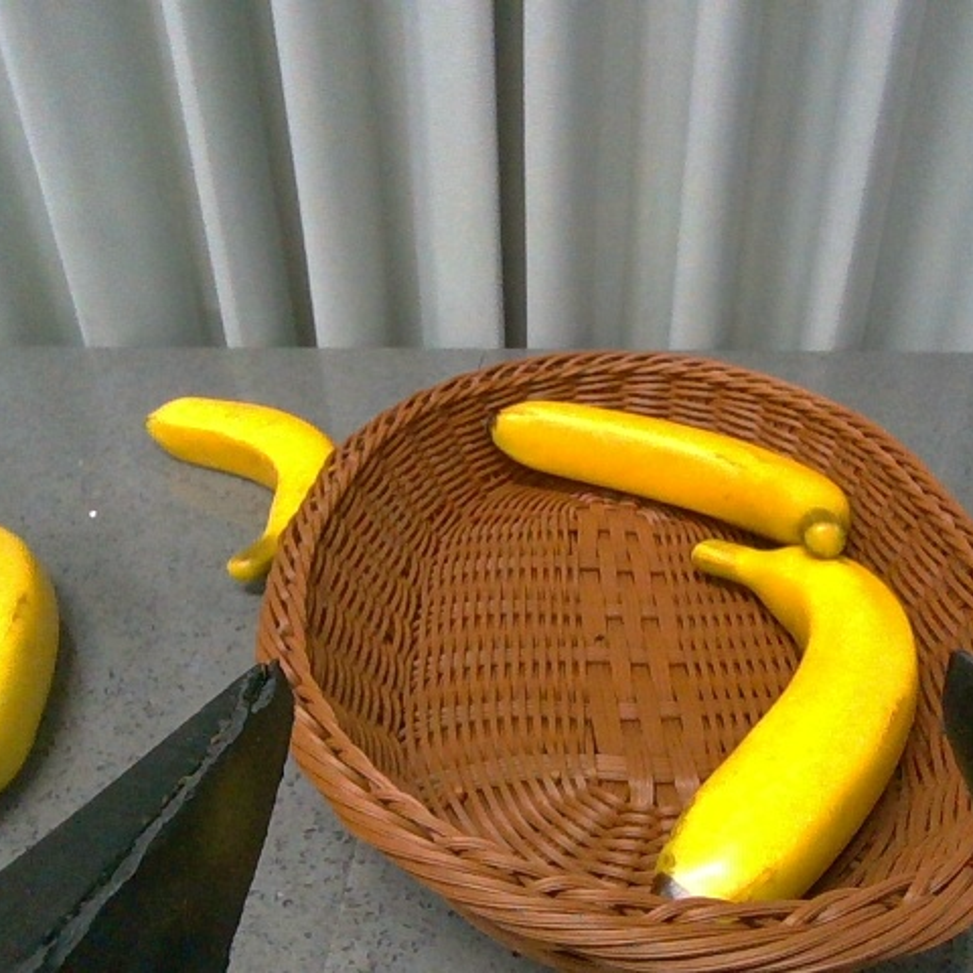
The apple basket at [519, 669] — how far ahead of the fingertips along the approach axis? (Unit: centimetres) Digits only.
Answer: 16
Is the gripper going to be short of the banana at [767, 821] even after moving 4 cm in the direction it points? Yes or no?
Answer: yes
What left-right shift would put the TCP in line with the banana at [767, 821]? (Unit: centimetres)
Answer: right 6
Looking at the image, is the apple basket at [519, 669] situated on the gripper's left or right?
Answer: left
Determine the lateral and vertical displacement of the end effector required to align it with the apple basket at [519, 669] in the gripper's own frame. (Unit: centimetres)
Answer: left 1 / down 15
